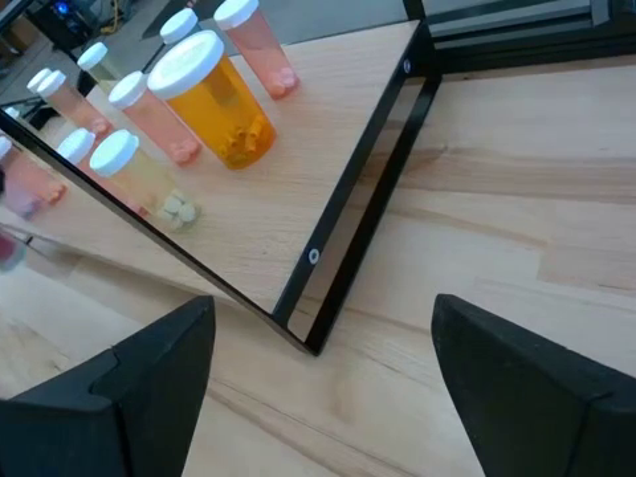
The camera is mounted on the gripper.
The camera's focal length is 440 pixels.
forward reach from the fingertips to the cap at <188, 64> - 0.112 m
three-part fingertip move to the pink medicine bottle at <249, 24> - left by 0.025 m, up by 0.079 m, forward by 0.148 m
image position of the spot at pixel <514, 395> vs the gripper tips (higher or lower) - lower
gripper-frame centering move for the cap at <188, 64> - left by 0.051 m, up by 0.060 m
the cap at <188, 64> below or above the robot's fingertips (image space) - above
